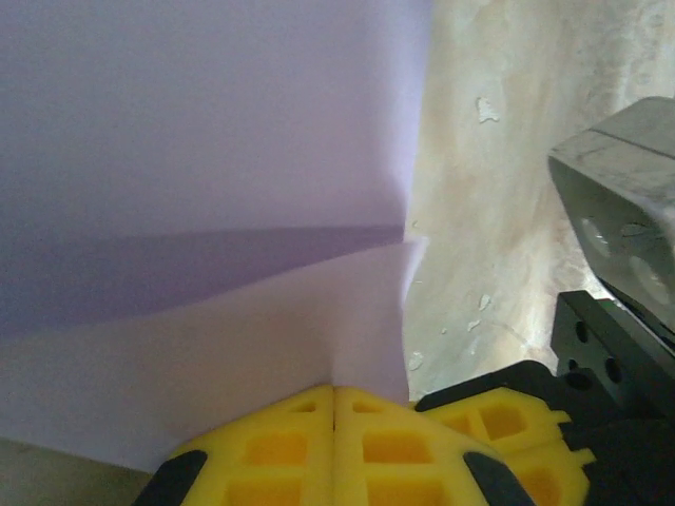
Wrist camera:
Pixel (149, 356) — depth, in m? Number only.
0.061
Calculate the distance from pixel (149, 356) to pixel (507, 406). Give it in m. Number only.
0.091
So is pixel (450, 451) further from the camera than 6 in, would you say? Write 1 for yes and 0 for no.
0
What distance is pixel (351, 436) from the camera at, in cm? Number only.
6.9
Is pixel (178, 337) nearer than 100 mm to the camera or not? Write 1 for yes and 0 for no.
1
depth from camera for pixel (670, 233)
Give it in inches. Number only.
2.4
